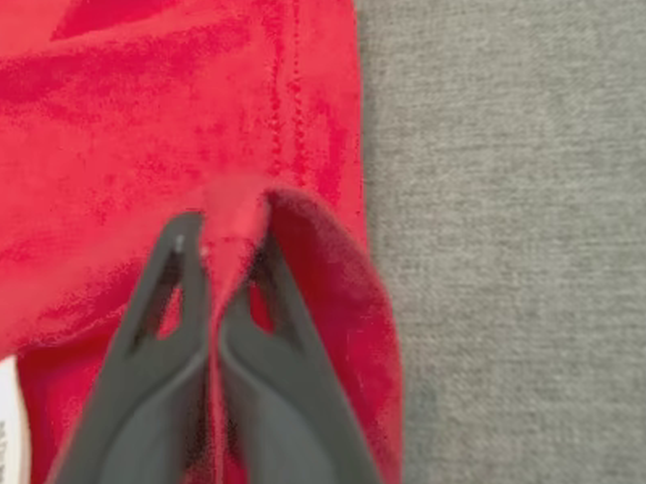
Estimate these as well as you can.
Is pixel [448, 129] out past 8 cm from the camera? -> yep
Is pixel [126, 121] out past 36 cm from the camera? -> nope
Is pixel [485, 62] out past 6.9 cm from the camera? -> yep
Is pixel [212, 79] out past 30 cm from the camera? -> nope
